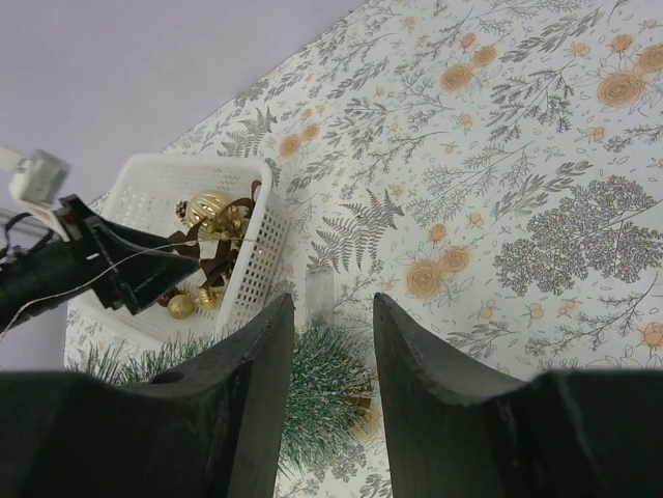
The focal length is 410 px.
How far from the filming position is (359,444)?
0.45 m

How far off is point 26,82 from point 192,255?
15.86 inches

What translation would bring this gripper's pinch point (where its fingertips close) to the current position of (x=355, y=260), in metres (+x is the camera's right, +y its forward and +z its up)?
(0.027, 0.367, 0.010)

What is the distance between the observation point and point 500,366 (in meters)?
0.40

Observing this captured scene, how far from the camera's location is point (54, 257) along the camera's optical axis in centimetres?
36.5

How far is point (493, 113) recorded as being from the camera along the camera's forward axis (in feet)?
1.56

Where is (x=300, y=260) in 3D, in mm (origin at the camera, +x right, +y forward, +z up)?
(-48, 560, -10)

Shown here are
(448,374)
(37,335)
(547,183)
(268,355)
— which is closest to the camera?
(448,374)

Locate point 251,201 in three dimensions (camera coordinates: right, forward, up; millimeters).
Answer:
(-111, 535, 68)

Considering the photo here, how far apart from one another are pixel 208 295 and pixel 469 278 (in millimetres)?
360

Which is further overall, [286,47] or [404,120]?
[286,47]

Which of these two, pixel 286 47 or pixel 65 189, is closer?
pixel 286 47

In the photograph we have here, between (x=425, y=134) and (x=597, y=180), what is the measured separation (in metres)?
0.20

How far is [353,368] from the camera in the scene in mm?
429

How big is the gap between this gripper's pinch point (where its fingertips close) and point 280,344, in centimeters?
3.6

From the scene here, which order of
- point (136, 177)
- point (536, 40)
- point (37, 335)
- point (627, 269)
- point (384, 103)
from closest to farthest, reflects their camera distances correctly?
point (627, 269) < point (536, 40) < point (384, 103) < point (136, 177) < point (37, 335)

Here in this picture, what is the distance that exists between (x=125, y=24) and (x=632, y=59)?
654 mm

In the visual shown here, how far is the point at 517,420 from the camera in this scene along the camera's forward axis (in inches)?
1.56

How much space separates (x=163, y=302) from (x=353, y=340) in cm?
32.5

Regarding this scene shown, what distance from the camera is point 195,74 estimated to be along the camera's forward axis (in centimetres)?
69.1

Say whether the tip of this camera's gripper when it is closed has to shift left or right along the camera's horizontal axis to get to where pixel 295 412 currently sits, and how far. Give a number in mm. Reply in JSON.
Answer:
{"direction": "left", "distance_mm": 30}

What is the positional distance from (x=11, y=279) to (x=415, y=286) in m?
0.39

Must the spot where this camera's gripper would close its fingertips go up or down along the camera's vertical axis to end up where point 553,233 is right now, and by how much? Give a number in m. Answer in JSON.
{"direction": "up", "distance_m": 0.039}

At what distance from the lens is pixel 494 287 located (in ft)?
1.38

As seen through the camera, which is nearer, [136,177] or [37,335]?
[136,177]

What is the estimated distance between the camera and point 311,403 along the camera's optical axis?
33.9 centimetres

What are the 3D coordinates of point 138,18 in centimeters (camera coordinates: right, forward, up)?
(-28.8, 58.6, 34.3)
